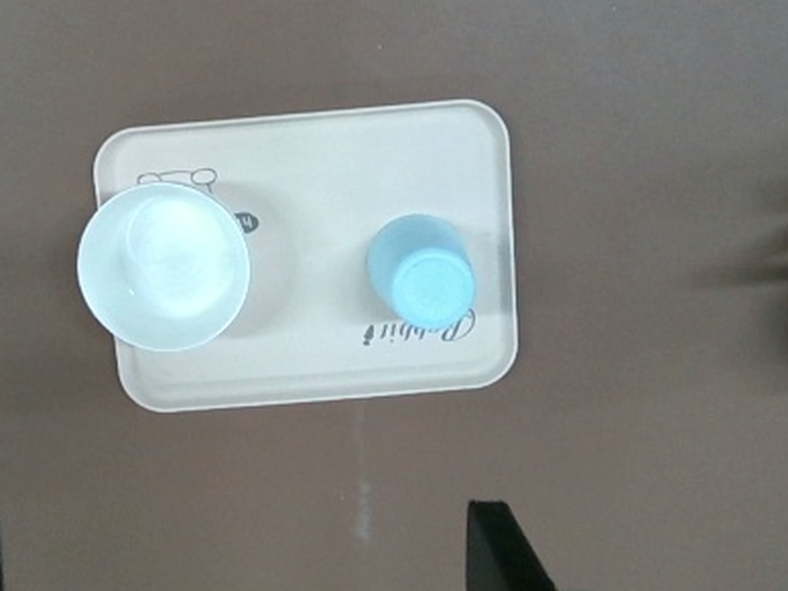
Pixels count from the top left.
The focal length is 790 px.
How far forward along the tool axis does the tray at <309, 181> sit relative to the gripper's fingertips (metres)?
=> In the pointing direction, the distance still to close between the jaws and the tray at <309, 181> is 0.428 metres.
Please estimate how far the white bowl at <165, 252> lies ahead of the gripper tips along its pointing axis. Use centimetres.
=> Depth-wise, along the approach, the white bowl at <165, 252> lies in front of the fingers by 41.7 centimetres.
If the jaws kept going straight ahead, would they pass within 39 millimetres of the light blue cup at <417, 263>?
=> no
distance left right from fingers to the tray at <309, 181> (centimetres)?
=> Laterally, the tray at <309, 181> lies away from the gripper tips by 2.7 centimetres to the right.
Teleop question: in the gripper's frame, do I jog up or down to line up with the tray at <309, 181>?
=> For pointing at the tray at <309, 181>, the required vertical shift in the gripper's frame is up.
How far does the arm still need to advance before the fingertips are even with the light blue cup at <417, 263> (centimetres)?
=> The fingertips would draw level with the light blue cup at <417, 263> after a forward move of 34.2 centimetres.
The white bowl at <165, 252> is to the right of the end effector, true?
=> no
